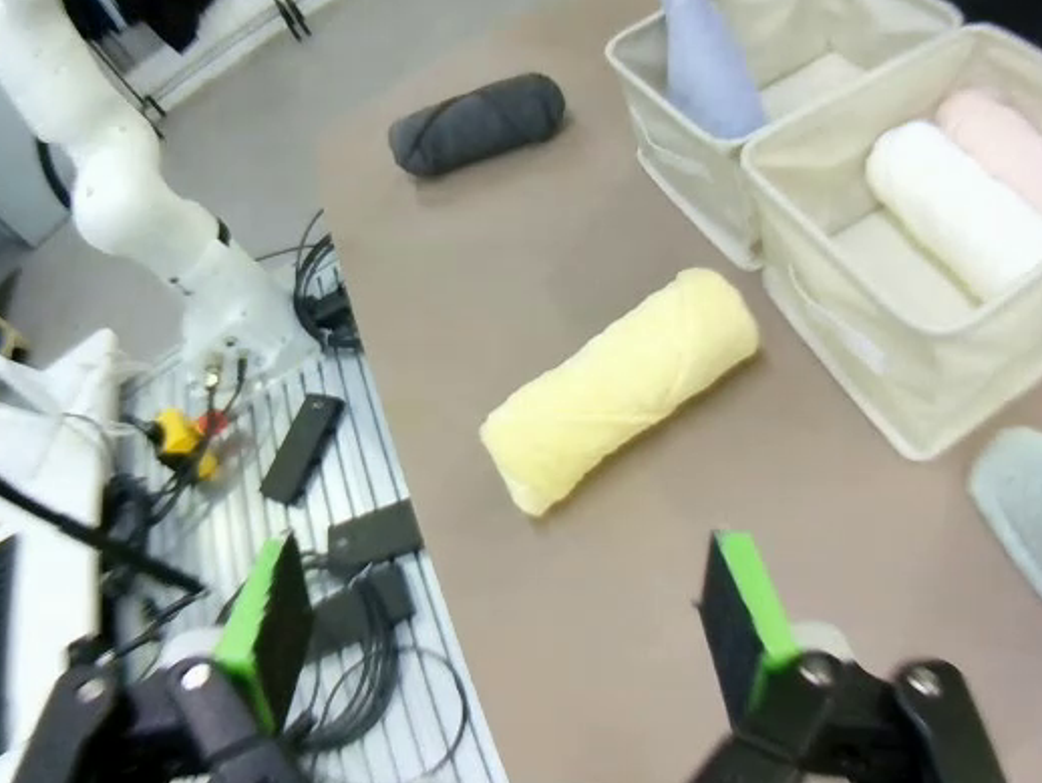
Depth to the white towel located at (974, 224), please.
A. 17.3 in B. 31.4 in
A
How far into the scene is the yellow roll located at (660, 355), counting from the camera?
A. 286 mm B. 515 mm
B
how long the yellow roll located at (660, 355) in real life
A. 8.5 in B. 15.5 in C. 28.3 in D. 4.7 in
A
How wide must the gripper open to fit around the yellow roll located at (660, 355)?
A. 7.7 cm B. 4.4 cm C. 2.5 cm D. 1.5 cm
A
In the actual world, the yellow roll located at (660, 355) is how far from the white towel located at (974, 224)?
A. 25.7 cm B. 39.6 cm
A
